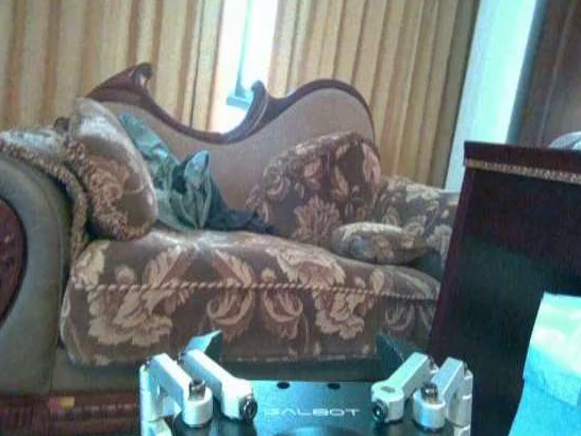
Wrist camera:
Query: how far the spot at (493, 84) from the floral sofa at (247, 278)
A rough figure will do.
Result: About 2.5 metres, straight-line.
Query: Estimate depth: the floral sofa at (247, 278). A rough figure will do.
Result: Its depth is about 1.0 metres.
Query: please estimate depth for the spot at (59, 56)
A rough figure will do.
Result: It's about 2.0 metres away.
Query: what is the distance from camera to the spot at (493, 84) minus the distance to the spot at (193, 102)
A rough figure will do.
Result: The gap is 0.4 metres.
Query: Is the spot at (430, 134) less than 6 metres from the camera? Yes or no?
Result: yes
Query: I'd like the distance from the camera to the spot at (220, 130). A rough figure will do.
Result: Roughly 2.3 metres from the viewpoint.
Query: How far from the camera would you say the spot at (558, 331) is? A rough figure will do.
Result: About 0.5 metres from the camera.
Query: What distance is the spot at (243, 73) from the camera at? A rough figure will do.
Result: Estimated at 2.4 metres.
